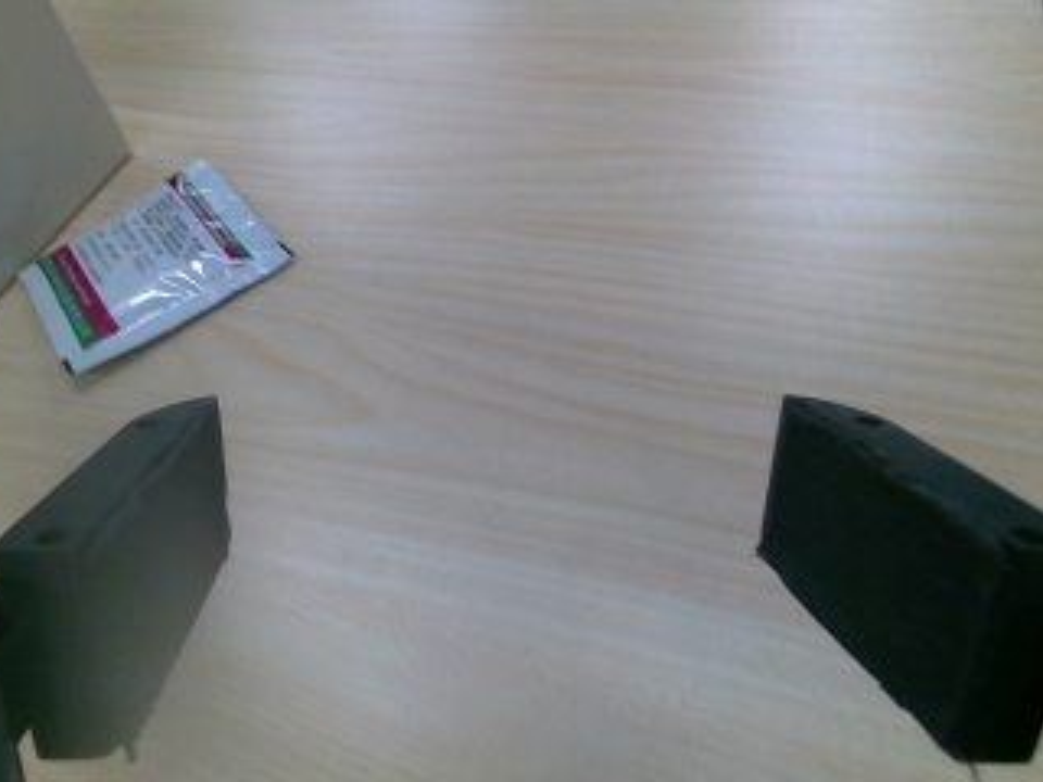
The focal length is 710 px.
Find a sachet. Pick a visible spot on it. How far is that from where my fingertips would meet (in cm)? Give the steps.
Where the fingertips would meet: pixel (488, 431), depth ≈ 11.2 cm
Sachet: pixel (154, 265), depth ≈ 24.9 cm
Forward = object depth − fingertip depth = 24.9 − 11.2 = 13.7 cm
Right of the fingertips ≈ -10.6 cm
Down from the fingertips ≈ -5.0 cm
Straight-line distance = √(forward² + right² + down²) = √(13.7² + (-10.6)² + (-5.0)²) = 18.0 cm
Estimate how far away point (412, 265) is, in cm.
24.1
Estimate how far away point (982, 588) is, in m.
0.07
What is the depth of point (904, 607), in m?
0.07
